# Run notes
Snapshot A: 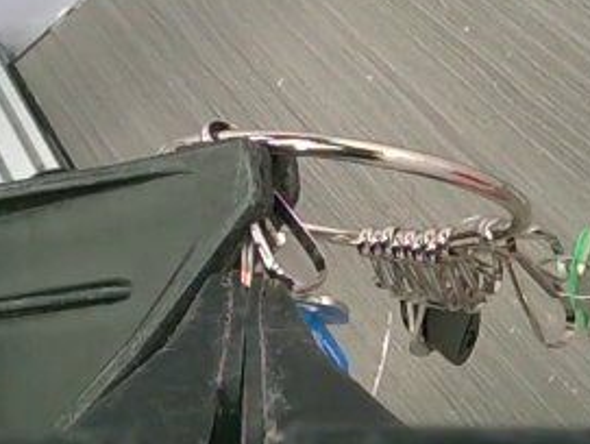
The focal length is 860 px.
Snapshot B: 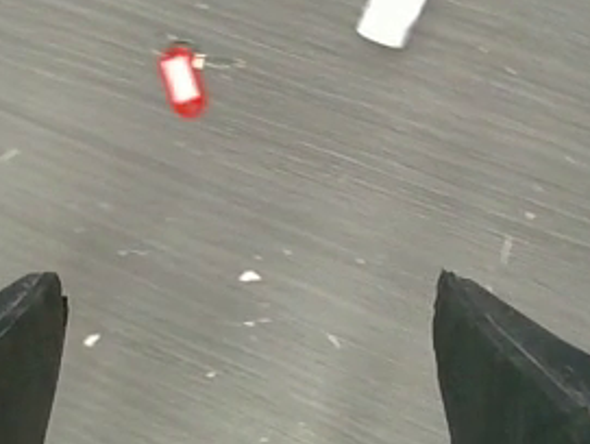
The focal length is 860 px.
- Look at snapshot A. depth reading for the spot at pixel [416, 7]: 0.603 m.
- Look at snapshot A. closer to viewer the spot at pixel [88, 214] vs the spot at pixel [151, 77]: The spot at pixel [88, 214].
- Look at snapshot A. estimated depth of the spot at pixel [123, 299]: 0.160 m.
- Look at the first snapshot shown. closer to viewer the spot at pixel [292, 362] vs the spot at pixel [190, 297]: The spot at pixel [292, 362].
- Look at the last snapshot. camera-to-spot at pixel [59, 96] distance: 0.568 m.
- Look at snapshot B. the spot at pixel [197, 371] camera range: 0.519 m.
